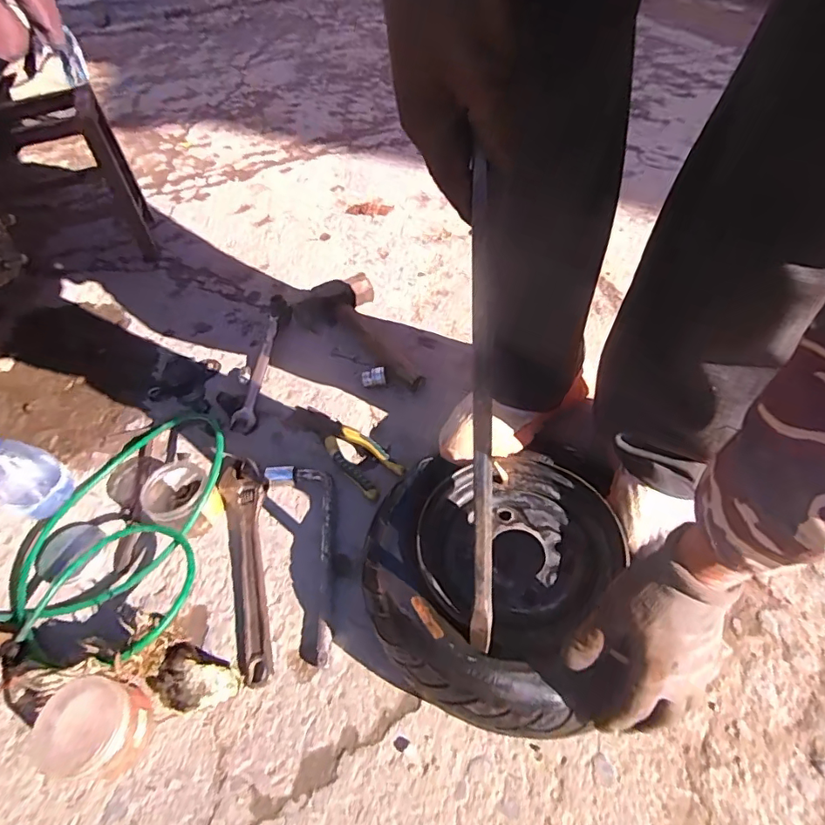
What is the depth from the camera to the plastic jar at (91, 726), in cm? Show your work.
Opposite edges: (32, 726), (153, 726)
Actual size across the view ≈ 11.8 cm
Apparent size = 153 - 32 = 121 px
Focal length ≈ 520 px
Distance = focal length × actual size / apparent size = 520 × 11.8 / 121 = 50.7 cm
